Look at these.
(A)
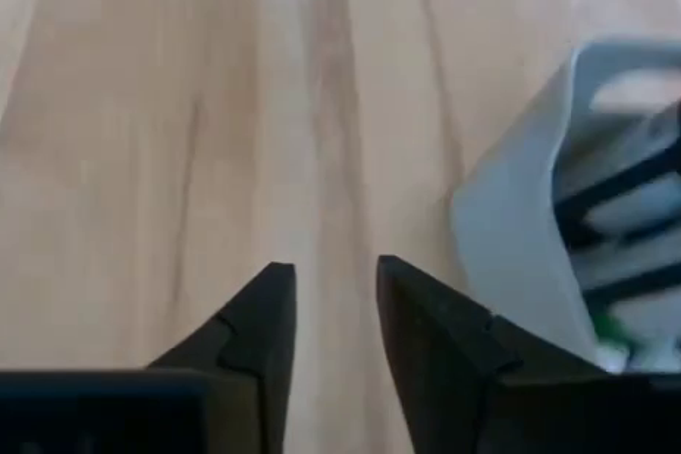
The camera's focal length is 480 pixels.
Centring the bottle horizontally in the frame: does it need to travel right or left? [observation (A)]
left
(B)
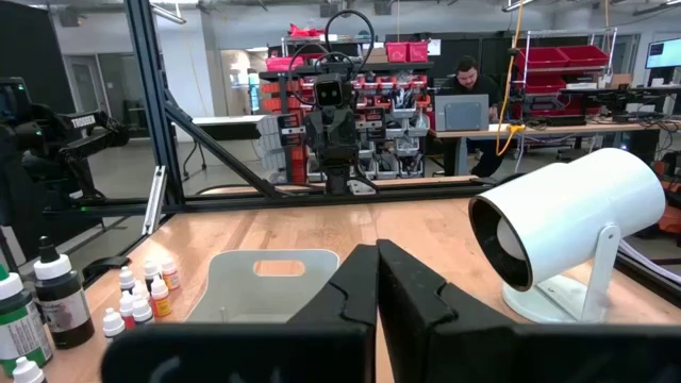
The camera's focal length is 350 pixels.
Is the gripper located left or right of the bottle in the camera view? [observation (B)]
right
